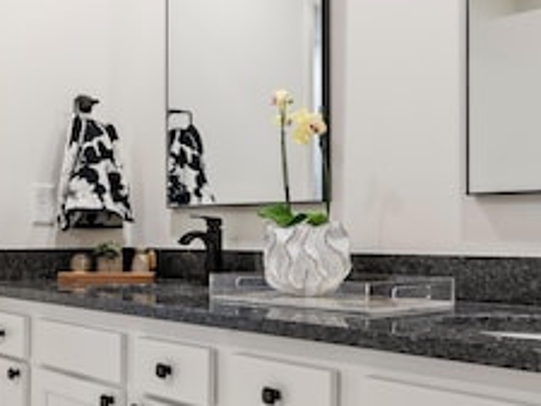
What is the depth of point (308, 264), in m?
1.71
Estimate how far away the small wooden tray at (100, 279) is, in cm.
230.5
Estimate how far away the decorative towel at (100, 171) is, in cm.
243.6
